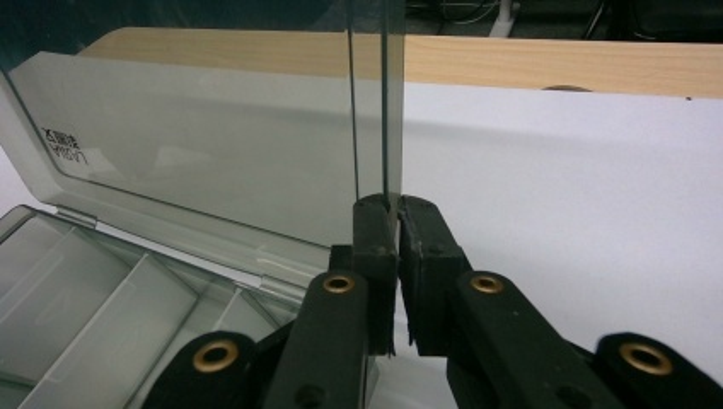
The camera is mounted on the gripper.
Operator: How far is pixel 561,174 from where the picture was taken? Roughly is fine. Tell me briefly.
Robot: The depth is 184mm.
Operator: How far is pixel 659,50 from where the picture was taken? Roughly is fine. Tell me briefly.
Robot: The depth is 262mm.
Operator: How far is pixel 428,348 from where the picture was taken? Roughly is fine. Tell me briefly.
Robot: The depth is 74mm.
